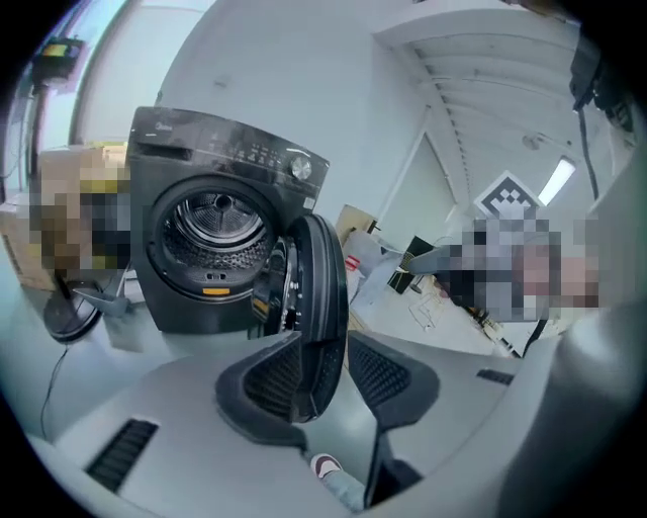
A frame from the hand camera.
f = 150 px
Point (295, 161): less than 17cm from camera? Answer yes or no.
No
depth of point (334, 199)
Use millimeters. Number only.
1419
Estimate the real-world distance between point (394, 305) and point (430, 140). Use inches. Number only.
106.4
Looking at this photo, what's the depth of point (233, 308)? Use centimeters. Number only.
58.8
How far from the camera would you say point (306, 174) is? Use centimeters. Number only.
42.8
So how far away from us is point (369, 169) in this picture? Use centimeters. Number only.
141.1
